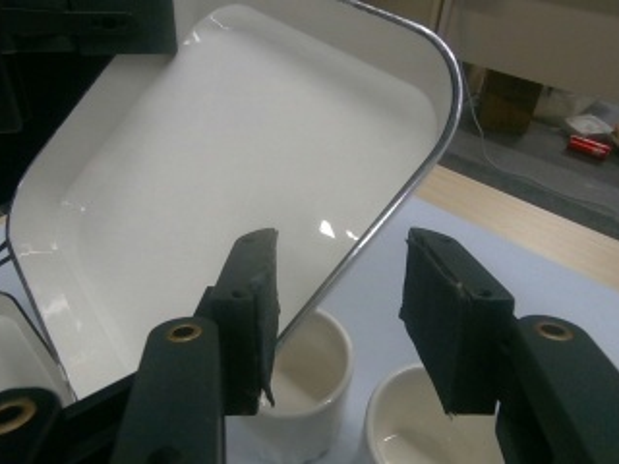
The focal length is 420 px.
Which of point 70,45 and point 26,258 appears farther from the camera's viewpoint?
point 26,258

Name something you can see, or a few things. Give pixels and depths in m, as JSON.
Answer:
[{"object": "tray", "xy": [225, 163], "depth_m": 0.181}]

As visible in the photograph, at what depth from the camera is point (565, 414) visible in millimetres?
51

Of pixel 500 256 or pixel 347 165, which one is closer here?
pixel 347 165

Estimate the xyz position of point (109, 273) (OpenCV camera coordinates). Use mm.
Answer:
(-91, 19, 189)

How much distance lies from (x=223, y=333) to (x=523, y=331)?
49mm

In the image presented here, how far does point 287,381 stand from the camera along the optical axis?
25.4 cm

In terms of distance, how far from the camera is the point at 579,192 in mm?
1513

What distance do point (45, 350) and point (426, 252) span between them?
0.853 ft

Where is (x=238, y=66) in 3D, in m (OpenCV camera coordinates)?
(-0.032, -0.075, 0.190)

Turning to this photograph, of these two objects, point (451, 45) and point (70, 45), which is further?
point (451, 45)

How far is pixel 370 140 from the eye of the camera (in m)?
0.161

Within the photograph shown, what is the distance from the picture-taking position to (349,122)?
0.167m

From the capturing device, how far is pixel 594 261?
0.367 metres

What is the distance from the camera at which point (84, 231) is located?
20.1cm

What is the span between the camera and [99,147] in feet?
0.680

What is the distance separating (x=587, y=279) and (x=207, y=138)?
0.306 meters

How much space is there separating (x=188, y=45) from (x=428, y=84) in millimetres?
116
